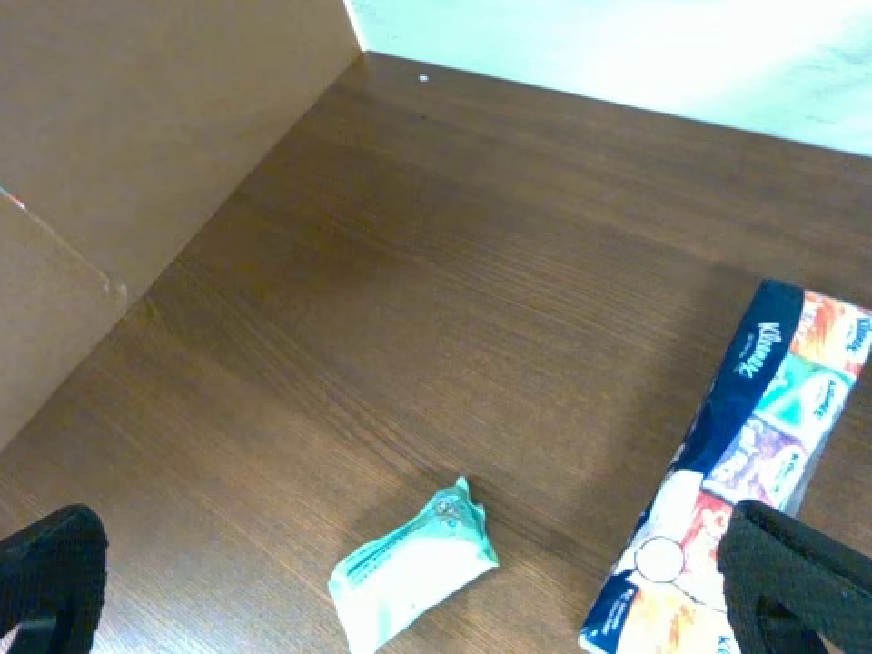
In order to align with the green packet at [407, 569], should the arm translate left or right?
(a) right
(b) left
b

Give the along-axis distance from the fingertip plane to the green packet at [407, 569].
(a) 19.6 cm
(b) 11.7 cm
a

